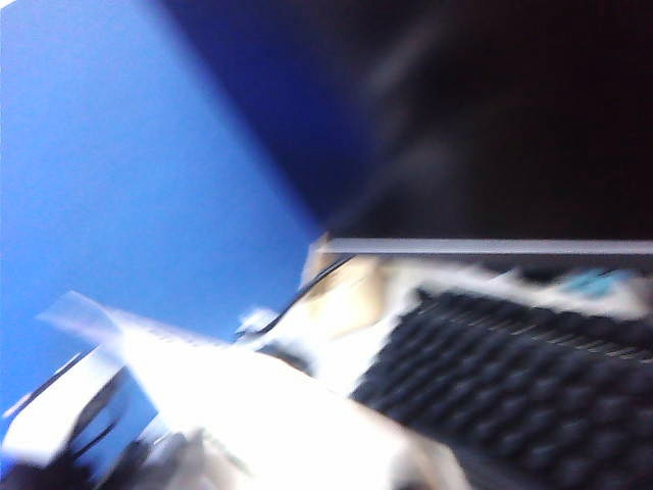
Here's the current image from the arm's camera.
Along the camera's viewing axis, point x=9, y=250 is 445 mm out.
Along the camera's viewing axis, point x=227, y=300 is 557 mm out.
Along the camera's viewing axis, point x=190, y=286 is 533 mm out.
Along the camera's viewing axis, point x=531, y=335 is 302 mm out.
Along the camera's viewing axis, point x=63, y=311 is 473 mm out.
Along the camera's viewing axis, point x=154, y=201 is 506 mm out.
